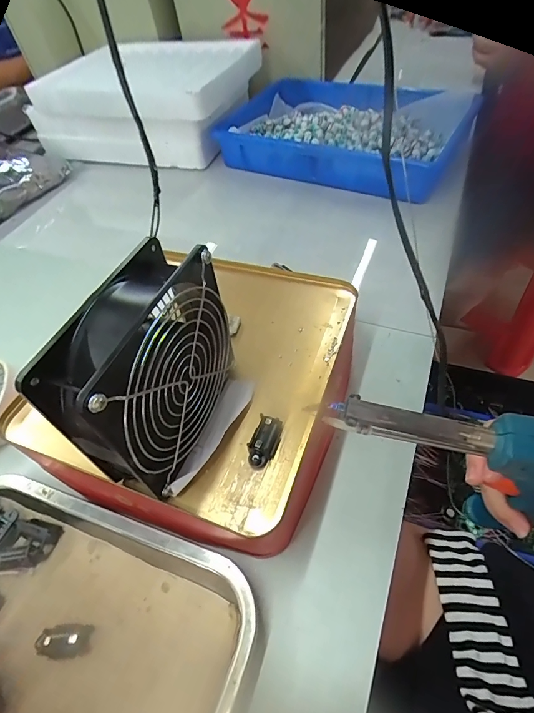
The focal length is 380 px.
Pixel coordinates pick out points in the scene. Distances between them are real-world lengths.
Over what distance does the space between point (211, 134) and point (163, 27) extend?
333 mm

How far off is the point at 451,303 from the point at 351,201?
85.7cm

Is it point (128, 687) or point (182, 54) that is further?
point (182, 54)

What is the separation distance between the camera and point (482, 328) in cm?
131.7

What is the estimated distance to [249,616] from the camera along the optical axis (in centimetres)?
24.3

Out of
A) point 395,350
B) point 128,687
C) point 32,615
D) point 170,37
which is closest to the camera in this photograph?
point 128,687

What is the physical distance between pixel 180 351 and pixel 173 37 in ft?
2.726

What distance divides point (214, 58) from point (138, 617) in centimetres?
85.5

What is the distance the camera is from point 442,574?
38.0 centimetres

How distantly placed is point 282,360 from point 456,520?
295mm

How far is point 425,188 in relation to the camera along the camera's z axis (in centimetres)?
51.4

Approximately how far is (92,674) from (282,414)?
20.8 centimetres

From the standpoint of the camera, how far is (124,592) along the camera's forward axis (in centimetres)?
27.4

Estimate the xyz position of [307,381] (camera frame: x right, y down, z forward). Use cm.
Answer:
(3.1, 1.9, 29.8)

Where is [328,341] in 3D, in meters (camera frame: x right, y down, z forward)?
(0.051, -0.013, 0.319)

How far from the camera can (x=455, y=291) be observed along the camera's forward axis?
4.082 ft

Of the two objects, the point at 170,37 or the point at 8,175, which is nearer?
the point at 8,175

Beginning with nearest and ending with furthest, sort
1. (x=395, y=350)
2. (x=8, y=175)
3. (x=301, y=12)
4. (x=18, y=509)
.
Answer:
(x=18, y=509)
(x=395, y=350)
(x=8, y=175)
(x=301, y=12)

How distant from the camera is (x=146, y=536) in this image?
27.9 centimetres

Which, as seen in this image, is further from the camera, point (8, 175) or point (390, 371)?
point (8, 175)

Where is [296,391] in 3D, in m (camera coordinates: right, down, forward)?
(0.022, 0.027, 0.293)

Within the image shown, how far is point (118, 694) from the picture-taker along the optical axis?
239mm

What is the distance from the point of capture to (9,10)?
0.734 m
